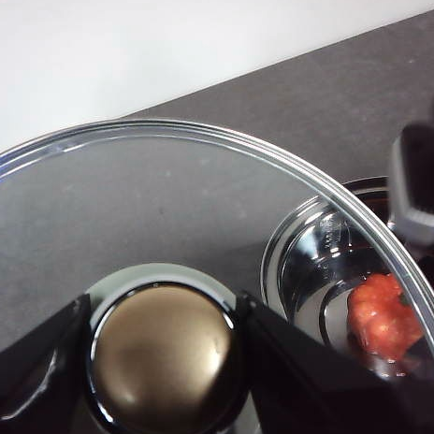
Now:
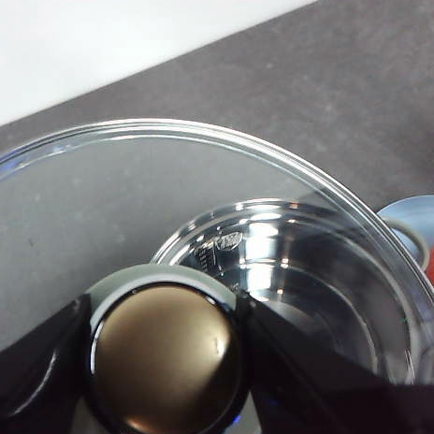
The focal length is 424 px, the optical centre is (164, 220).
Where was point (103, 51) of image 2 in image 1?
[241, 44]
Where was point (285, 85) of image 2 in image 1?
[428, 80]
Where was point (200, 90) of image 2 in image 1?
[334, 82]
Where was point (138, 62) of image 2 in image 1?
[273, 55]
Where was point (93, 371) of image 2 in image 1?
moved
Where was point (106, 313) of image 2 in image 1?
moved
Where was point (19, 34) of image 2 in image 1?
[169, 26]
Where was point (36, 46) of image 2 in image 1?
[181, 38]
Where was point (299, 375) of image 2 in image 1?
on the gripper
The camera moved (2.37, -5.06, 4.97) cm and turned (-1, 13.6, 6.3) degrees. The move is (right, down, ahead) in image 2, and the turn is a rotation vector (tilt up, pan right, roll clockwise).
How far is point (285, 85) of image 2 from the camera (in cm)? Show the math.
In image 1: (428, 80)
Lens distortion: small
Corrected for the turn = (428, 80) rotated by (1, -13.6, -6.3) degrees = (291, 66)
Disparity in y = 66 − 85 = -19 px
Pixels from centre = 66 − 220 = -154 px
Depth = (focal length × move down − pixels from centre × move ahead) ÷ disparity = (424 × (-5.06) − (-154) × 4.97) ÷ (-19) = (-2145.44 − (-765.38)) ÷ (-19) = -1380.06 ÷ (-19) = 72.6 cm
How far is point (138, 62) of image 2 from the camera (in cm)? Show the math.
In image 1: (273, 55)
Lens distortion: small
Corrected for the turn = (273, 55) rotated by (1, -13.6, -6.3) degrees = (152, 46)
Disparity in y = 46 − 62 = -16 px
Pixels from centre = 46 − 220 = -174 px
Depth = (focal length × move down − pixels from centre × move ahead) ÷ disparity = (424 × (-5.06) − (-174) × 4.97) ÷ (-16) = (-2145.44 − (-864.78)) ÷ (-16) = -1280.66 ÷ (-16) = 80.0 cm
